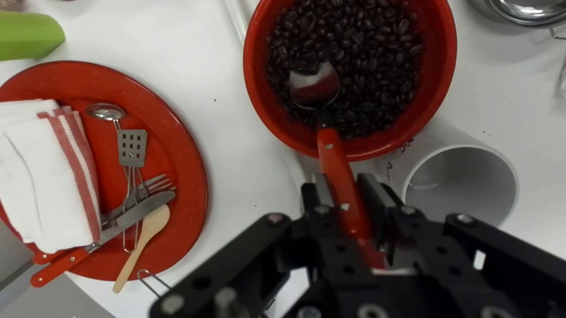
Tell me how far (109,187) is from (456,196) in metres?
0.363

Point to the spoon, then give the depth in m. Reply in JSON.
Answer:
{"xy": [314, 91], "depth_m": 0.248}

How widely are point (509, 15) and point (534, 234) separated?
236 millimetres

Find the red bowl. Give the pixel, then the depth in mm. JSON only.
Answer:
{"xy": [258, 95], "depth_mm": 267}

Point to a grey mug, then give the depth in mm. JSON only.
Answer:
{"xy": [459, 185], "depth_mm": 296}

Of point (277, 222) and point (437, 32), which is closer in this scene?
point (277, 222)

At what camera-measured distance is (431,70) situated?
0.262 meters

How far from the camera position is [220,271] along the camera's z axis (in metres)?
0.095

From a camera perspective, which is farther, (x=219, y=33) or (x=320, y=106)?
(x=219, y=33)

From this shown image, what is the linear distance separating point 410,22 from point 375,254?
20.3 centimetres

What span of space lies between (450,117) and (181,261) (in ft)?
1.122

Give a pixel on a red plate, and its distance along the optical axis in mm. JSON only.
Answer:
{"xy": [185, 176], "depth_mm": 345}

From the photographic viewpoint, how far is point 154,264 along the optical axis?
15.12 inches

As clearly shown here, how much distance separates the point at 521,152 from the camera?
0.318 meters

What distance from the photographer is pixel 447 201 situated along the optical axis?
0.297m

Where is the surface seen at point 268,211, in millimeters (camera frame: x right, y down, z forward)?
(-16, 59, 366)

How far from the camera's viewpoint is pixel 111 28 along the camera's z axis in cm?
31.9

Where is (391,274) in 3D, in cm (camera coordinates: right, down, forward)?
(3.2, 3.4, 9.7)

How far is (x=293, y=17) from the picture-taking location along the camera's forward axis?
0.858 feet

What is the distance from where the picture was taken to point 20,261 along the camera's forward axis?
1.035 meters

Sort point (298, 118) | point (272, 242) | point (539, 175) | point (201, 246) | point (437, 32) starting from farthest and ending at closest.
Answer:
point (201, 246) > point (539, 175) > point (298, 118) > point (437, 32) > point (272, 242)
